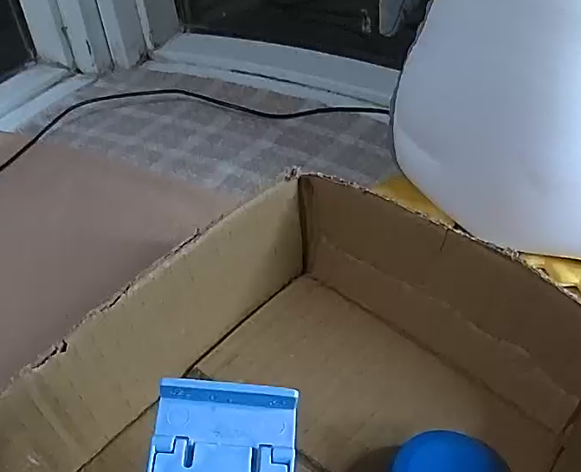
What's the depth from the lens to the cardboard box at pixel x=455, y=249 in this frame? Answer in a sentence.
The camera sees the cardboard box at pixel x=455, y=249 at a depth of 0.211 meters.
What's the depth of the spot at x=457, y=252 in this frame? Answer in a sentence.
The camera sees the spot at x=457, y=252 at a depth of 0.212 meters.
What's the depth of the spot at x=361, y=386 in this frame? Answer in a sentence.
The camera sees the spot at x=361, y=386 at a depth of 0.220 meters.
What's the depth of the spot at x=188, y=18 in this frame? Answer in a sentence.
The camera sees the spot at x=188, y=18 at a depth of 0.531 meters.
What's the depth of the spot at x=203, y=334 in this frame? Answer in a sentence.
The camera sees the spot at x=203, y=334 at a depth of 0.230 meters.
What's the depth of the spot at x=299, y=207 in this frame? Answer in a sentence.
The camera sees the spot at x=299, y=207 at a depth of 0.252 meters.
